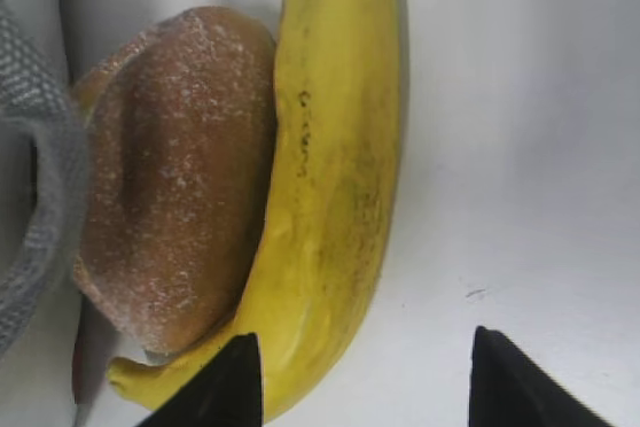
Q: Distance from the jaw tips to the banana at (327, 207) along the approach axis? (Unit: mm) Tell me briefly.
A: Something like 52 mm.
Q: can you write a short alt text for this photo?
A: a curved yellow fruit lies beside a brown, flour-dusted roll on a pale surface, with dark gripper fingers at the bottom edge.
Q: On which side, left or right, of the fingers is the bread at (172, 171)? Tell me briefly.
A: left
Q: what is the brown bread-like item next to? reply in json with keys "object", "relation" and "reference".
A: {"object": "bread", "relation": "next to", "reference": "banana"}
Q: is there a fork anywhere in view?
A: no, no fork in view
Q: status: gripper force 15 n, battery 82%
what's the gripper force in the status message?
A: 15 n
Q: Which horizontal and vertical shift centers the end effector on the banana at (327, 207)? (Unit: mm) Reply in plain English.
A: 9 mm to the left and 19 mm up to line up with the banana at (327, 207).
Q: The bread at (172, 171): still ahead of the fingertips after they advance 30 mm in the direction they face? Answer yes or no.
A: yes
